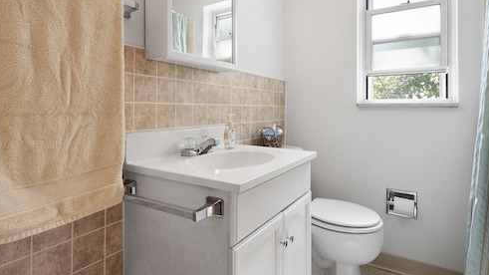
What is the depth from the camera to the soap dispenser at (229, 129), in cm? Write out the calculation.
Opposite edges: (229, 114), (229, 148)
Actual span across the line of sight ≈ 19.0 cm
Apparent span = 148 − 114 = 34 px
Focal length ≈ 270 px
Distance = focal length × actual span ÷ apparent span = 270 × 19.0 ÷ 34 = 150.9 cm
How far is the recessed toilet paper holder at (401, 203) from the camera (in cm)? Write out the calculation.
Opposite edges: (385, 203), (418, 203)
Actual span across the line of sight ≈ 21.5 cm
Apparent span = 418 − 385 = 33 px
Distance = focal length × actual span ÷ apparent span = 270 × 21.5 ÷ 33 = 175.9 cm
